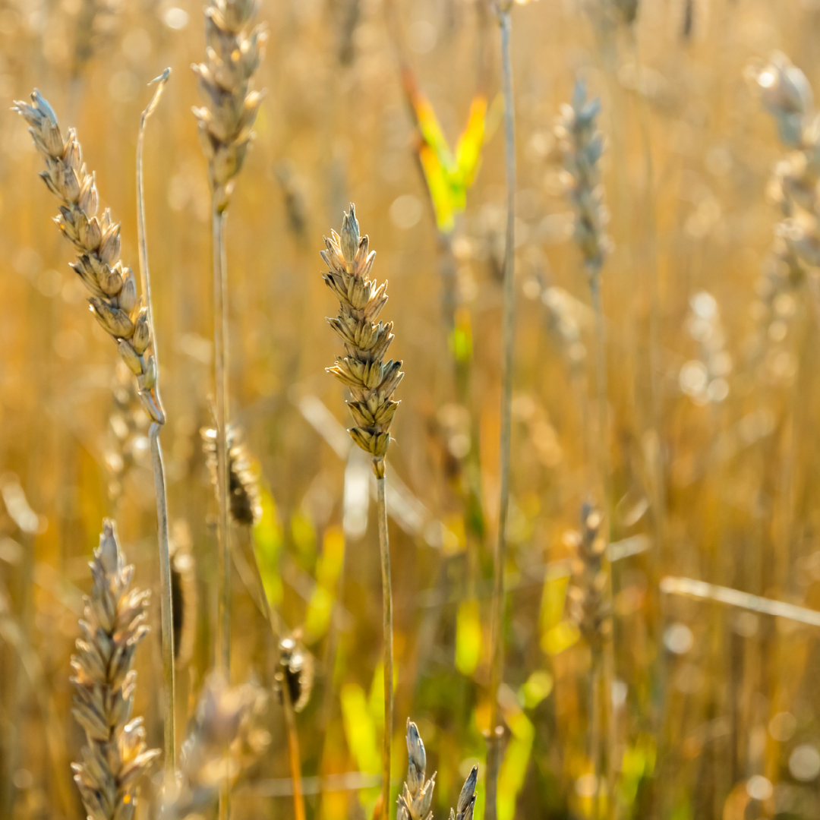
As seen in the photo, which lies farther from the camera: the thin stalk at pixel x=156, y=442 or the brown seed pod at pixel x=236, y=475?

brown seed pod

